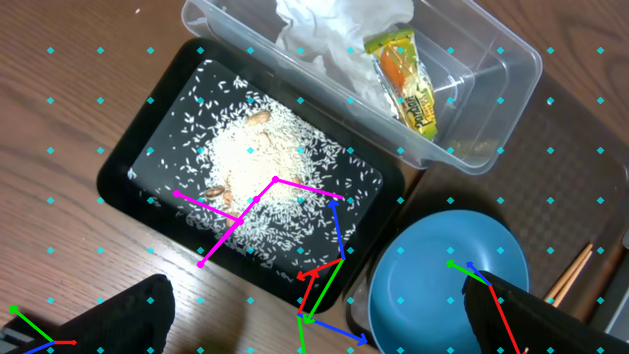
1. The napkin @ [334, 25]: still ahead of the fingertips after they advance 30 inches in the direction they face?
Nope.
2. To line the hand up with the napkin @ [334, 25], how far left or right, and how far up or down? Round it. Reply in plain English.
Move 1 inch to the right and 3 inches up.
